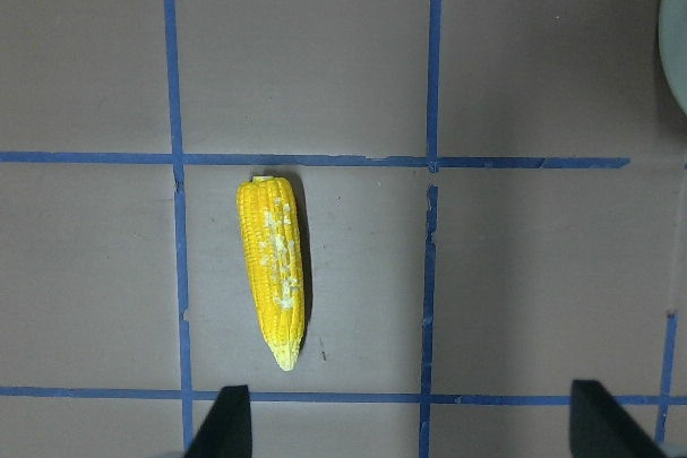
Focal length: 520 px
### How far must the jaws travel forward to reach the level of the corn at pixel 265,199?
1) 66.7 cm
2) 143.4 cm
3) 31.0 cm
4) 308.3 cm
3

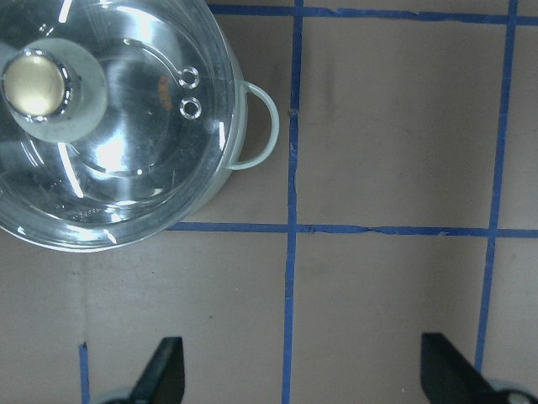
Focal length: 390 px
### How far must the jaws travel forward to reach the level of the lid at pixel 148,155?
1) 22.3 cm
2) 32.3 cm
1

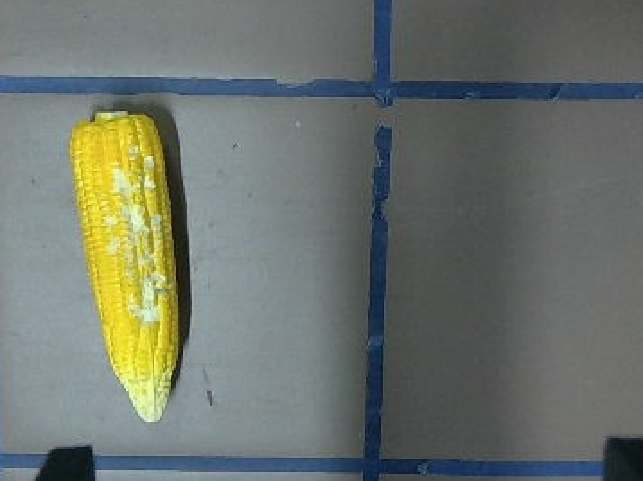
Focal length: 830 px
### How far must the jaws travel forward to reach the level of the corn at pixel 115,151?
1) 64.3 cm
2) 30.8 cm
2

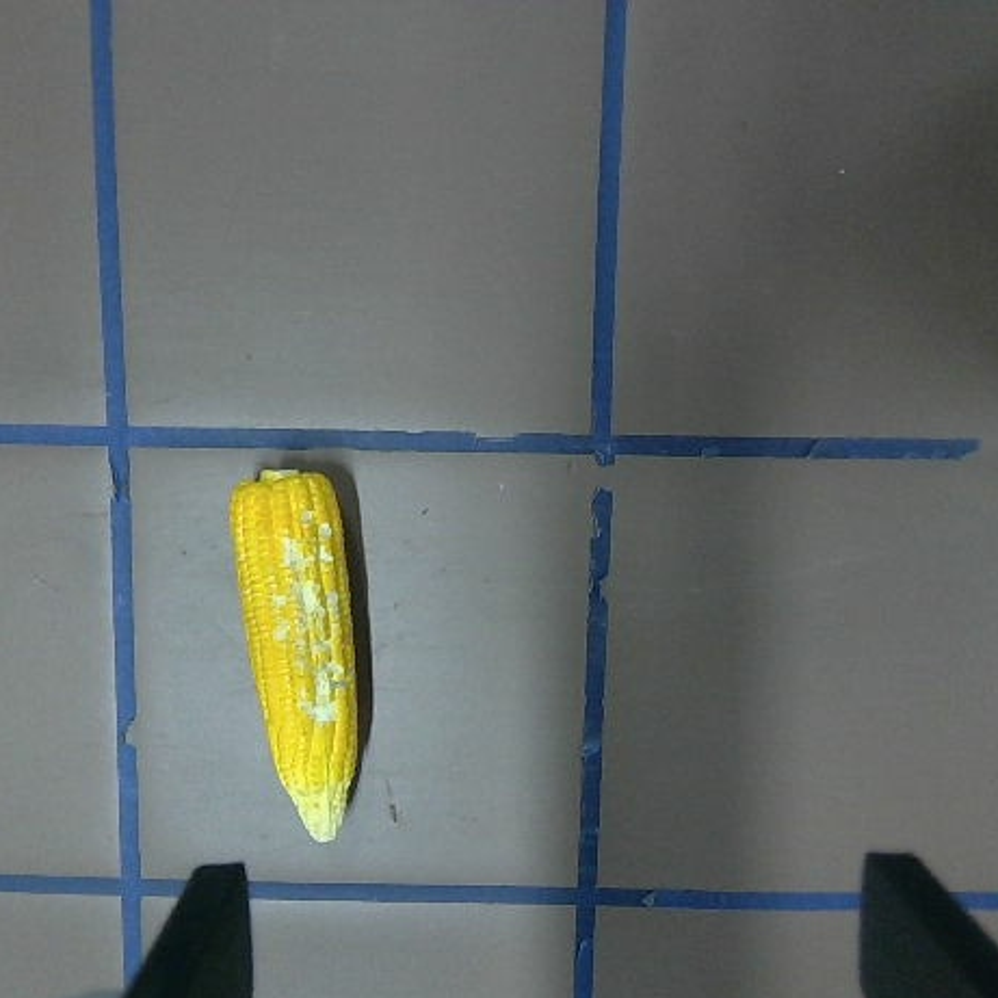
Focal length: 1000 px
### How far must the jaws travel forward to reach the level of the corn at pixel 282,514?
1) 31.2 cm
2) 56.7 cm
1

